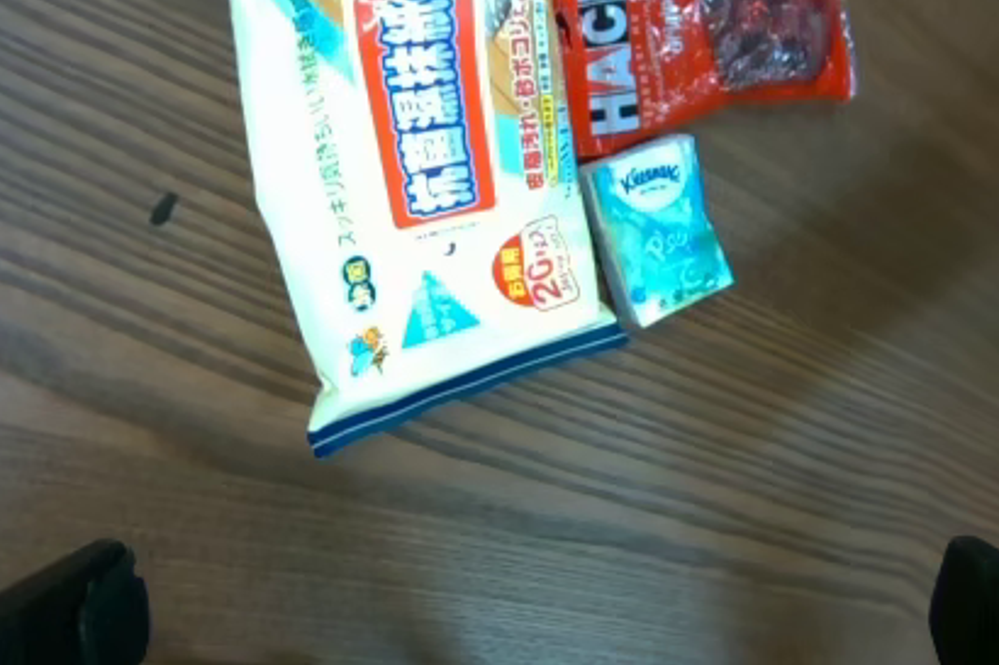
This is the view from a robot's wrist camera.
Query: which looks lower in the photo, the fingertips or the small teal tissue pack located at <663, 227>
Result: the fingertips
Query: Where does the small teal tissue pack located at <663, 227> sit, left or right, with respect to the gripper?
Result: right
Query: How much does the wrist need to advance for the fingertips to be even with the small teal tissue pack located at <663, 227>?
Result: 246 mm
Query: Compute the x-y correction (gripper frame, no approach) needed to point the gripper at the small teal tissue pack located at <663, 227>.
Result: 53 mm to the right; 48 mm down
